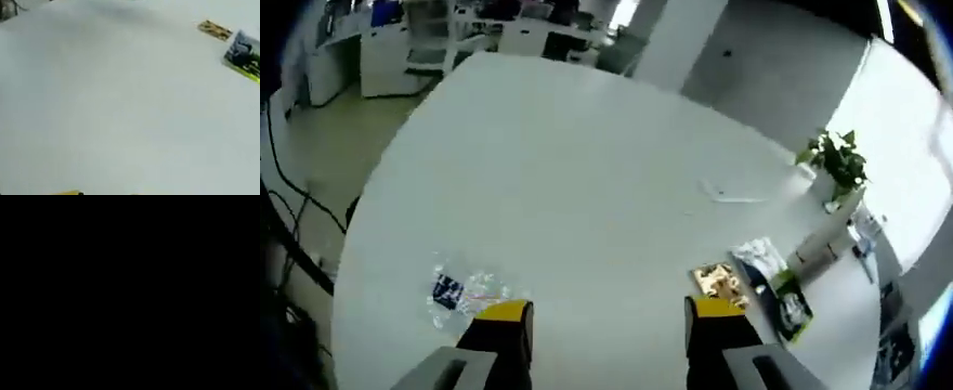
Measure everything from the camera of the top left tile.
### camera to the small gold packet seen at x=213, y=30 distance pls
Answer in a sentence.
From where the picture was taken, the small gold packet seen at x=213, y=30 is about 15.3 inches away.

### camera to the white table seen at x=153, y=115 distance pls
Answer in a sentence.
From where the picture was taken, the white table seen at x=153, y=115 is about 9.0 inches away.

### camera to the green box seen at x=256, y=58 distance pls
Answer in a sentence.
From where the picture was taken, the green box seen at x=256, y=58 is about 12.7 inches away.

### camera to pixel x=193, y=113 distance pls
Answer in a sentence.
From where the picture was taken, pixel x=193, y=113 is about 9.3 inches away.

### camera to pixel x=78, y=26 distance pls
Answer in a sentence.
From where the picture was taken, pixel x=78, y=26 is about 14.2 inches away.

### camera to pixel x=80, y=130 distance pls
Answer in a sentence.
From where the picture was taken, pixel x=80, y=130 is about 8.2 inches away.

